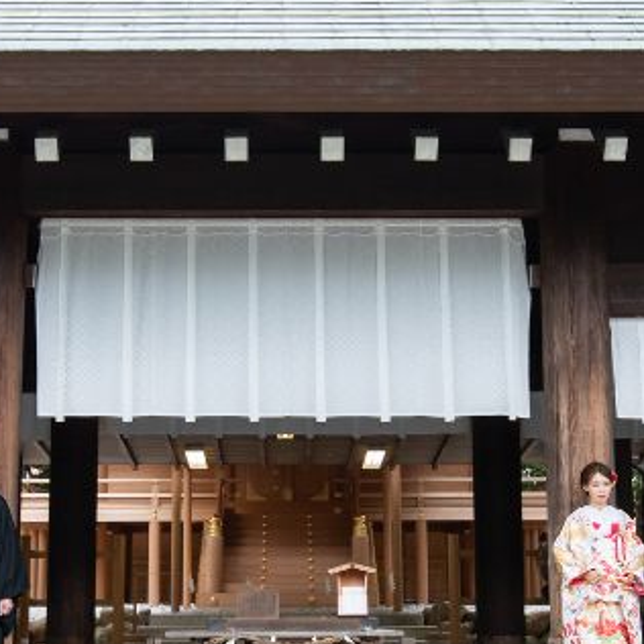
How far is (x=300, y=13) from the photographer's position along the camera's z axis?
638cm

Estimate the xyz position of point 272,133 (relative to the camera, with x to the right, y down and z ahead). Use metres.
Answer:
(-0.24, -0.92, 7.00)

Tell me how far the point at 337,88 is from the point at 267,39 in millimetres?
355

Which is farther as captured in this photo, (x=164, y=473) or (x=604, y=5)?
(x=164, y=473)

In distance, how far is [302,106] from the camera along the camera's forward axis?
6.08 meters

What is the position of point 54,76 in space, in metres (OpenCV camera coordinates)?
(-1.11, -1.02, 5.94)

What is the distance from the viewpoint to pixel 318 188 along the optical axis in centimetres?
699

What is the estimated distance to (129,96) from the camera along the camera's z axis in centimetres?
602

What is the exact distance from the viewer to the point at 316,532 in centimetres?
1838

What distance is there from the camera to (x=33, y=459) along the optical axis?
15.2 metres

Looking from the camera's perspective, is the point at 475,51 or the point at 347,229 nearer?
the point at 475,51

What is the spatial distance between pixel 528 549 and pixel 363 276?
13.0 metres

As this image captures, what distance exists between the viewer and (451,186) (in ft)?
23.0

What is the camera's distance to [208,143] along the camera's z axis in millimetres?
7097

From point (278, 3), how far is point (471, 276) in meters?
1.61

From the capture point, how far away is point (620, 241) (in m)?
7.18

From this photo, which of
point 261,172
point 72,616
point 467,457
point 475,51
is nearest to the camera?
point 475,51

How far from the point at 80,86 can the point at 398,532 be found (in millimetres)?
11718

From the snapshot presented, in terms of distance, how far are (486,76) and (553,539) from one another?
2.26m

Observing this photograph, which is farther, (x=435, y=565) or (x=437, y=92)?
(x=435, y=565)

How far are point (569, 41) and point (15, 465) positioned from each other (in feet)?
10.5

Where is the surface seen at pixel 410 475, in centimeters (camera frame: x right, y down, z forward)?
(108, 188, 1782)

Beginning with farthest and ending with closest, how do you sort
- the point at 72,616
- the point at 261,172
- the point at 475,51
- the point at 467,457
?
the point at 467,457 > the point at 72,616 > the point at 261,172 > the point at 475,51
